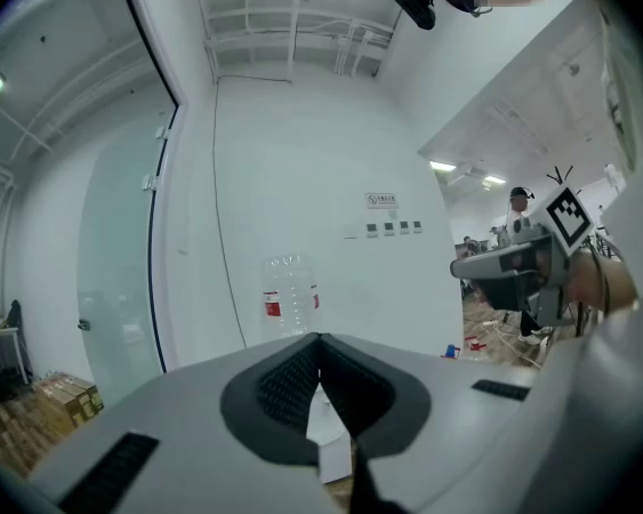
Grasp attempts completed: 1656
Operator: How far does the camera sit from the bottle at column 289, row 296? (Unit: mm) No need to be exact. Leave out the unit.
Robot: 667
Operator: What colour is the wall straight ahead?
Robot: The wall is white.
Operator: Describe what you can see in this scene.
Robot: A gripper with dark textured fingertips is in the foreground of a room with white walls. A clear plastic container, a sign and a row of switches or sockets can be seen ahead, with a glass door and a cardboard box to the left. On the right, a hand holds another device with a black and white square marker, and there are people in the background.
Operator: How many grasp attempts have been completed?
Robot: 1656 grasp attempts have been completed.
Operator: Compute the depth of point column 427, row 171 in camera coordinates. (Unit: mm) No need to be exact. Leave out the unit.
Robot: 1331
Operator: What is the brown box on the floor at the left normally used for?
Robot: Packing and shipping things
